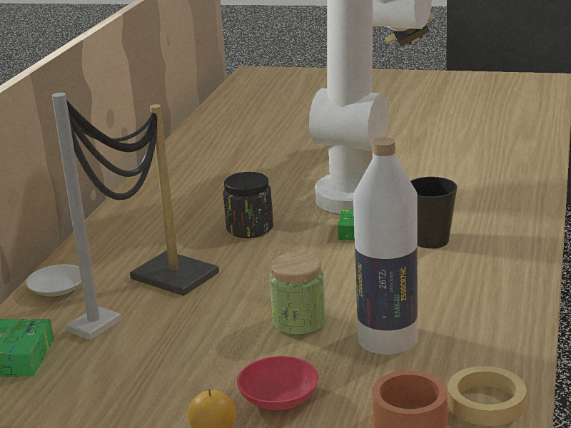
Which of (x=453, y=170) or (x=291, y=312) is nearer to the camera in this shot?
(x=291, y=312)

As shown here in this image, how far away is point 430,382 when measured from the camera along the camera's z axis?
4.447ft

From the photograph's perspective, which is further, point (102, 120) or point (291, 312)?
point (102, 120)

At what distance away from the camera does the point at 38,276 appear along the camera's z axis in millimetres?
1755

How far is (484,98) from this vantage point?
2483 millimetres

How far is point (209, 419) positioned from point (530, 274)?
0.64 m

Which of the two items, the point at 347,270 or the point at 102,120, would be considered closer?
the point at 347,270

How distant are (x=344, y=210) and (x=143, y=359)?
52.7 cm

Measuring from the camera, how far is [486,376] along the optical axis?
141.0 cm

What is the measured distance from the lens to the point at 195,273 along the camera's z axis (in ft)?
5.67

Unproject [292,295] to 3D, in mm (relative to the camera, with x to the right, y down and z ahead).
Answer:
(10, 120, 1529)

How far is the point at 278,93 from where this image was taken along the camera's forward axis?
2.61 metres

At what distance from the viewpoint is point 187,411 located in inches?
55.23

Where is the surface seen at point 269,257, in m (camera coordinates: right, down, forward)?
(-0.028, 0.076, 1.799)

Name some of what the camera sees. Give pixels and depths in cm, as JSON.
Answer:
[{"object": "jar", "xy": [248, 205], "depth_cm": 183.9}]

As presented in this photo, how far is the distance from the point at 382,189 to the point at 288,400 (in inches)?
12.09

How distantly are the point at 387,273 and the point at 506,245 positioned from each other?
1.378 ft

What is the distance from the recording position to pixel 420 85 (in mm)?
2603
